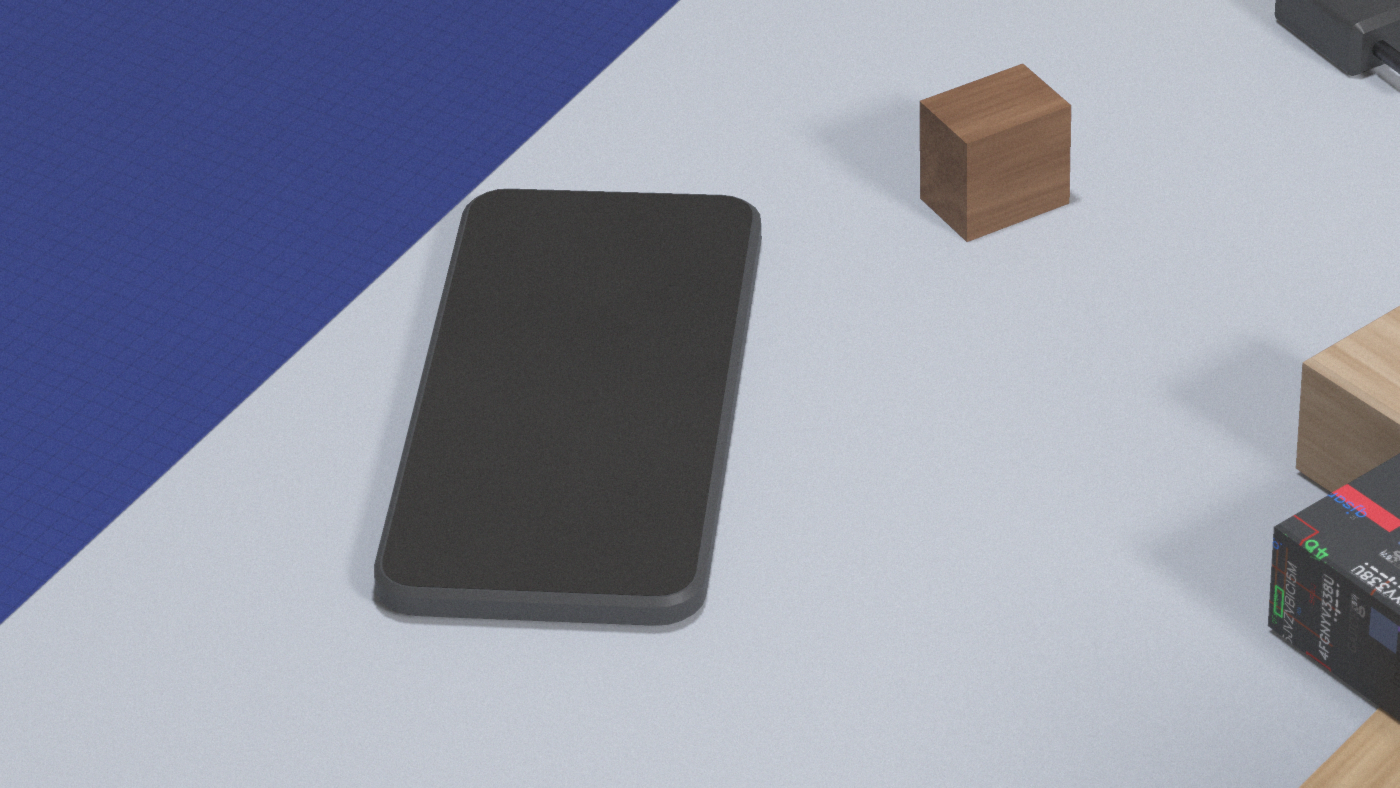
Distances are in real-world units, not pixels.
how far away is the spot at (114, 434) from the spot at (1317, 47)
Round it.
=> 4 feet
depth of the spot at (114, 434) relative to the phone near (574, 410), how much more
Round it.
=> 4 feet
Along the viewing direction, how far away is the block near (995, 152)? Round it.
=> 3 feet
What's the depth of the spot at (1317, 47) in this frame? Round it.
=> 3 feet
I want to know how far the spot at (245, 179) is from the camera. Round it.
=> 8 feet
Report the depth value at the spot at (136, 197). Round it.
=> 8 feet
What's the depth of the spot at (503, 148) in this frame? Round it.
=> 8 feet
